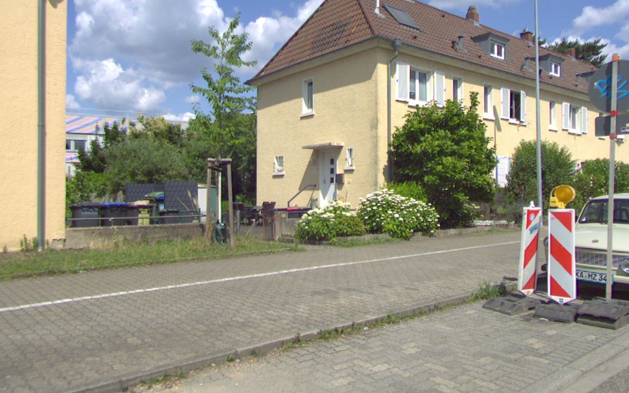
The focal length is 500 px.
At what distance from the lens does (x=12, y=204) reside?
960 cm

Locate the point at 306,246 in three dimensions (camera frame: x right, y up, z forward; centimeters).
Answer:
(-18, -106, 1104)

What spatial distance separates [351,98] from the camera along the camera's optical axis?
17.9 m

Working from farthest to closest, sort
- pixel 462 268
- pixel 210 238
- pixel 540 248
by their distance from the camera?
pixel 210 238, pixel 462 268, pixel 540 248

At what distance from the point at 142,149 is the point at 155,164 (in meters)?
1.10

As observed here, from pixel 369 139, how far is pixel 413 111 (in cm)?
179

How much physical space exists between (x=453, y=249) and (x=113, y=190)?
20.4 metres

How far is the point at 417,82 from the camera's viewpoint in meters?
18.4

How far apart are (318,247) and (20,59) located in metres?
7.38

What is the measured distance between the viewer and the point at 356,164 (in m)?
17.7

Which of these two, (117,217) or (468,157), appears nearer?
(117,217)

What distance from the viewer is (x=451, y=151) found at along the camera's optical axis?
1552 cm

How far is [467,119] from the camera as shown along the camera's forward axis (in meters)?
15.6

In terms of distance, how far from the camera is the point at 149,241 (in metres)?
11.5

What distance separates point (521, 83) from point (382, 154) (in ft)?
31.8

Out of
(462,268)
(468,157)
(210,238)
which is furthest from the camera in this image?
(468,157)

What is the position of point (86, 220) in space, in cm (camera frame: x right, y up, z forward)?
(-509, -51, 1086)

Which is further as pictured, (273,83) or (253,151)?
(253,151)

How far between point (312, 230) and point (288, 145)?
8.74m

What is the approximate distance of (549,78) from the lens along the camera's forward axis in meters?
24.5

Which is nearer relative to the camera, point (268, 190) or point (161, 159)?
point (268, 190)

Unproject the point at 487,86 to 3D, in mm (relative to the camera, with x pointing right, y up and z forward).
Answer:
(7382, 4530, 21372)

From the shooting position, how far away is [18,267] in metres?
7.74
